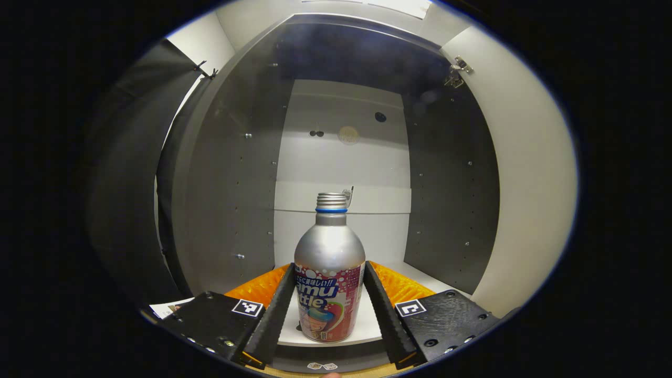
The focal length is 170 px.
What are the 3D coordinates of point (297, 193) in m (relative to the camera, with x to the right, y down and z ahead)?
(-0.081, 0.007, 0.357)

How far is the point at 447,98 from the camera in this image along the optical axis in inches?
9.24

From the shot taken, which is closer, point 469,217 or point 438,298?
point 438,298

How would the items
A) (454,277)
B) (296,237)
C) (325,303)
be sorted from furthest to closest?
(296,237) → (454,277) → (325,303)

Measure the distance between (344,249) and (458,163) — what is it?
0.883 ft

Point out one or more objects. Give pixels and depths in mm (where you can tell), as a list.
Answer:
- cabinet (231,173): 153 mm
- white shelf (371,321)
- bottle (329,273): 102 mm

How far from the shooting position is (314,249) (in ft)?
0.360

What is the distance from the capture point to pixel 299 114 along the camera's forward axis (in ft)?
1.226

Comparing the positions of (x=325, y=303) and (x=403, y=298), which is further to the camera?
(x=325, y=303)

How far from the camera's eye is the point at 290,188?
14.00 inches

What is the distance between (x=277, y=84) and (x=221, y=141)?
0.723ft

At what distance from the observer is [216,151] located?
117 mm

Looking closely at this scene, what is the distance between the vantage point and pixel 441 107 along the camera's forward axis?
10.22 inches

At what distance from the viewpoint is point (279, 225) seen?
345 mm

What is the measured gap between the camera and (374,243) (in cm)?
37.8

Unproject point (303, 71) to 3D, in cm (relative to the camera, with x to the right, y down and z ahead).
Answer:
(-8.5, -37.5, 34.5)

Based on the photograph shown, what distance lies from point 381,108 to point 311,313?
50.8 centimetres

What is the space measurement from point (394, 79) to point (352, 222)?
0.458 meters
